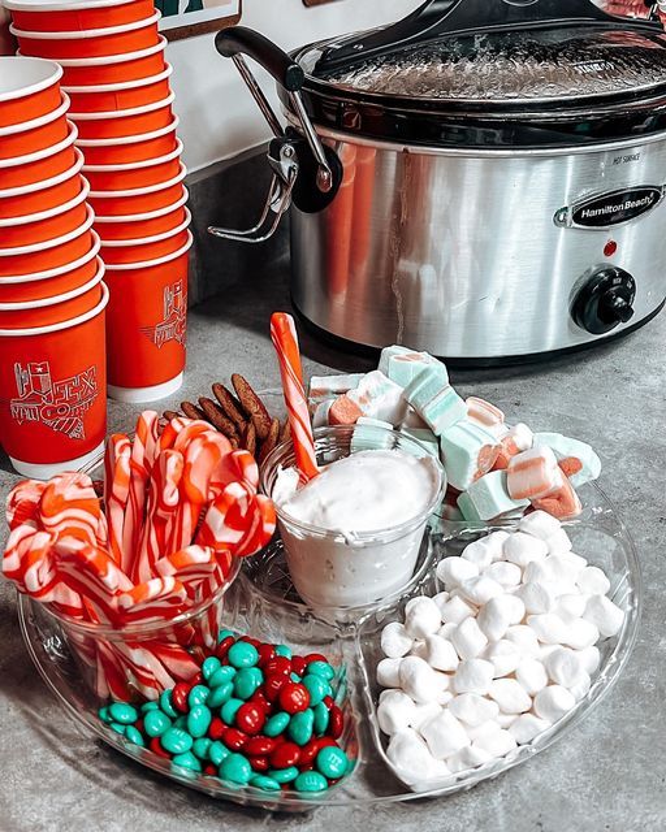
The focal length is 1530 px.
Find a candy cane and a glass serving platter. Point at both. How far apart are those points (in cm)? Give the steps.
Candy cane: pixel (294, 393), depth ≈ 80.2 cm
Glass serving platter: pixel (357, 662), depth ≈ 74.8 cm
Gap in the image plane ≈ 13.6 cm
Depth gap = 80.2 - 74.8 = 5.4 cm
Straight-line distance = √(gap in the image plane² + depth gap²) = √(13.6² + 5.4²) = 14.6 cm
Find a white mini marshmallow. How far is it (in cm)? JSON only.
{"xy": [444, 735], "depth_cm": 69.5}
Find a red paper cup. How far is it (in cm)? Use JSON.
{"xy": [147, 326], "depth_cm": 95.6}
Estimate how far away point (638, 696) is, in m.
0.75
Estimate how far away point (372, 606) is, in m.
0.78
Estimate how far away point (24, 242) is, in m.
0.81
